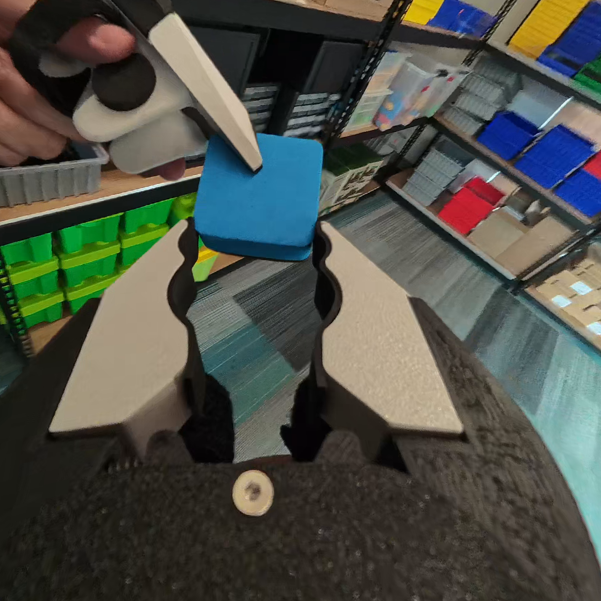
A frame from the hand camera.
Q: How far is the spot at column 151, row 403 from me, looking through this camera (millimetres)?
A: 66
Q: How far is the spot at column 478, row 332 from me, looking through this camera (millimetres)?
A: 2230
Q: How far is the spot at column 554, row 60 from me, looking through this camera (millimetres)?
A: 1971
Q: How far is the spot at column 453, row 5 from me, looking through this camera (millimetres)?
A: 1361
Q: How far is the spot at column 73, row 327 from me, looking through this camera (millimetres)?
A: 78
